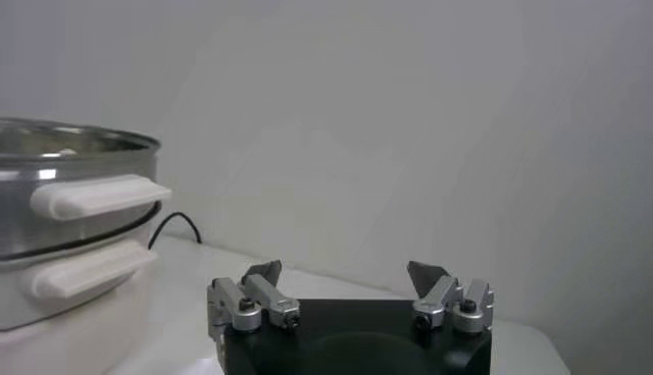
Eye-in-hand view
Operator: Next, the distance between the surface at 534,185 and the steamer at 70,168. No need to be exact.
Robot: 0.55 meters
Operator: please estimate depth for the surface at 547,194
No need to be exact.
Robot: 0.49 meters
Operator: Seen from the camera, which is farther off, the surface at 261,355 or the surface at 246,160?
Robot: the surface at 246,160
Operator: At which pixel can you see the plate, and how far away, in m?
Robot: no plate in this image
